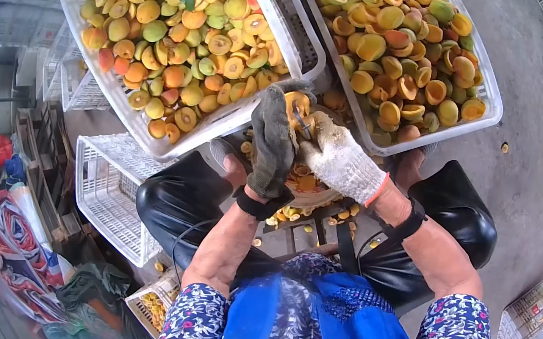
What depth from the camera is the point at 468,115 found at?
0.393 meters

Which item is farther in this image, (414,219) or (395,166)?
(395,166)

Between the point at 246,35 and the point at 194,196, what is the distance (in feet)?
1.115

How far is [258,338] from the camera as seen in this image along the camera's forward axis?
19.2 centimetres

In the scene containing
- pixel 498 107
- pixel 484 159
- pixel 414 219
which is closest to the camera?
pixel 414 219

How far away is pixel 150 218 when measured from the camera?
1.335 ft

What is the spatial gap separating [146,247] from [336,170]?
28.97 inches

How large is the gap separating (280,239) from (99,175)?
3.088 feet

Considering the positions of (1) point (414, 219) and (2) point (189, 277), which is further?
(2) point (189, 277)

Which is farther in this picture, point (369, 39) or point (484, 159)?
point (484, 159)

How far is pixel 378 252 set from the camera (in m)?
0.413

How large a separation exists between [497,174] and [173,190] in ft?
3.256

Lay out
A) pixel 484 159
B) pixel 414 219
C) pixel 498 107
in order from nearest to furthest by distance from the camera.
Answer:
pixel 414 219, pixel 498 107, pixel 484 159

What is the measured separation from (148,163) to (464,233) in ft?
3.053

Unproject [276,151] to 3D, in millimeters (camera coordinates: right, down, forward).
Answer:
(6, -21, 276)

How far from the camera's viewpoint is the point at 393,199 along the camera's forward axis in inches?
10.04

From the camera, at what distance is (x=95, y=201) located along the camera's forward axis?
93.7 centimetres

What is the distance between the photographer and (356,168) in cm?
26.3

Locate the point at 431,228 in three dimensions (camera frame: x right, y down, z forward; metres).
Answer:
(0.203, 0.076, 0.241)

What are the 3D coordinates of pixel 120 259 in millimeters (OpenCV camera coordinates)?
(-998, 573, 1210)

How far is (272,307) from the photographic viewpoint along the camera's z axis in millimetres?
238

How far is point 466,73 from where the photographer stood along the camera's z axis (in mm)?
331

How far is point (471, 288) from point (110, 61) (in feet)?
2.405
